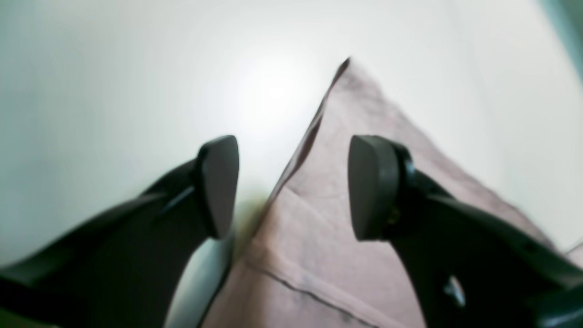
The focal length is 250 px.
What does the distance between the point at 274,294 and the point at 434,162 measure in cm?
20.4

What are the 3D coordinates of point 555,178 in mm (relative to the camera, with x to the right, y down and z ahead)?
(385, 17, 361)

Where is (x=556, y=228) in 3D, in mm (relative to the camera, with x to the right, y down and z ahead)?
(374, 88, 349)

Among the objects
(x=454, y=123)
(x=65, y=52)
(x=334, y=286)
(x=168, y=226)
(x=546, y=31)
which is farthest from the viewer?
(x=546, y=31)

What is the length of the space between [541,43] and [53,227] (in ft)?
2.04

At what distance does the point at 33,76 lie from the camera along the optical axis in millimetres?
137

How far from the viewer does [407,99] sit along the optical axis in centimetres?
25.3

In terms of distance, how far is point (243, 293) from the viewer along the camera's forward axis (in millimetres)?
173

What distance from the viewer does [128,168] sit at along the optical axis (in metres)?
0.15

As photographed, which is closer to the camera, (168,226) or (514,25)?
(168,226)

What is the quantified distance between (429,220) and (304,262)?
0.14m

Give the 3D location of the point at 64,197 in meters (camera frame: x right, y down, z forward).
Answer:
(-0.132, 0.018, 0.139)

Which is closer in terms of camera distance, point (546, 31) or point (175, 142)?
point (175, 142)

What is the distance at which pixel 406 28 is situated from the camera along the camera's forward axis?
0.861 ft

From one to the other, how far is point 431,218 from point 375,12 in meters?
0.25

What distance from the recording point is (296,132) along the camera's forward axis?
20.0 centimetres

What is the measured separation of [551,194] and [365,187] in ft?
1.43

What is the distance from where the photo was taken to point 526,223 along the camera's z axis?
0.32 meters

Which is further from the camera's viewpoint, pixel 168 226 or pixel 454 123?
pixel 454 123

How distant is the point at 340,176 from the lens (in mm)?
214

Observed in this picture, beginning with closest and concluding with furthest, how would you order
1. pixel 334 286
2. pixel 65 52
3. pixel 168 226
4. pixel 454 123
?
pixel 168 226 < pixel 65 52 < pixel 334 286 < pixel 454 123

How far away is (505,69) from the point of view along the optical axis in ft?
1.09

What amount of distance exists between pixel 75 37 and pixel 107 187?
0.09 metres
